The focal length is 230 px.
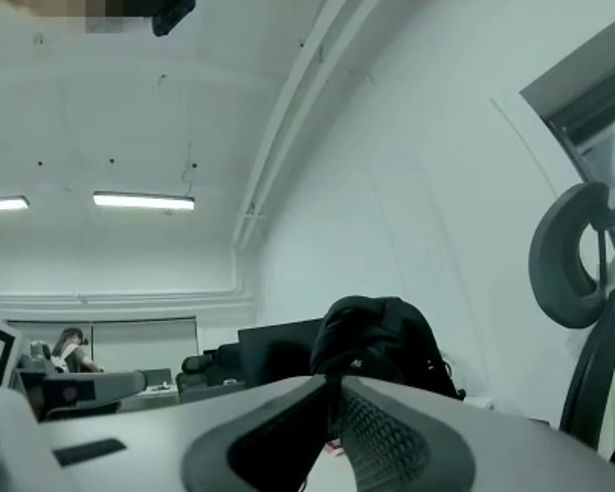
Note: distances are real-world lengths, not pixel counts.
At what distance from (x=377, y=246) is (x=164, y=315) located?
3.129 metres

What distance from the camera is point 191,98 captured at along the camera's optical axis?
2004 millimetres

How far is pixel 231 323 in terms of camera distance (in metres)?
3.316

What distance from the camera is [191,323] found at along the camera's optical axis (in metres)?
3.202

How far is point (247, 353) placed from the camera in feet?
2.615

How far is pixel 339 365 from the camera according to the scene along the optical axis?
1.689 feet

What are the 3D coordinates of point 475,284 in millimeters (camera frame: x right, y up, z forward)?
(656, -143, 753)

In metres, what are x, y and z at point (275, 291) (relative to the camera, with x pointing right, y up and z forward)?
(-0.407, -0.556, 2.844)

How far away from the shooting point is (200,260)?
10.754 ft

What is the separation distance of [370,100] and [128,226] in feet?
10.945

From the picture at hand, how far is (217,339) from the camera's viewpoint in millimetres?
3178

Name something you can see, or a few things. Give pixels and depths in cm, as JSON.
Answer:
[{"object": "backpack", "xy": [379, 339], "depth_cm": 46.6}]

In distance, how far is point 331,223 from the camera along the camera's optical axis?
5.780 feet

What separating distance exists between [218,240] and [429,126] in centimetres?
319.6

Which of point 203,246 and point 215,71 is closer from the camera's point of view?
point 215,71

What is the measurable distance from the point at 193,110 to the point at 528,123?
2657 mm

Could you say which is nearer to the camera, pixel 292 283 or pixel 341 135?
pixel 341 135

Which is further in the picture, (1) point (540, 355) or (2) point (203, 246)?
(2) point (203, 246)
